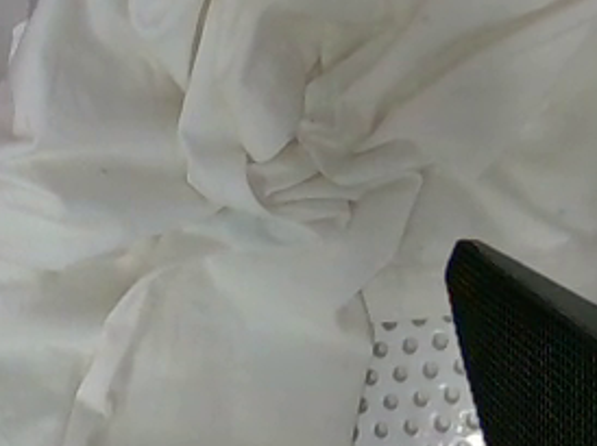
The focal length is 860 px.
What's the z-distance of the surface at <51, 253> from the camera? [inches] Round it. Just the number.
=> 12
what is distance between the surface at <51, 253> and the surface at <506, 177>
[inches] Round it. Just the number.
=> 7
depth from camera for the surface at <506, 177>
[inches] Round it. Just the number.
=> 13
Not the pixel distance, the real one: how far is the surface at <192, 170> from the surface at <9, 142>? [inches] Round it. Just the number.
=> 3
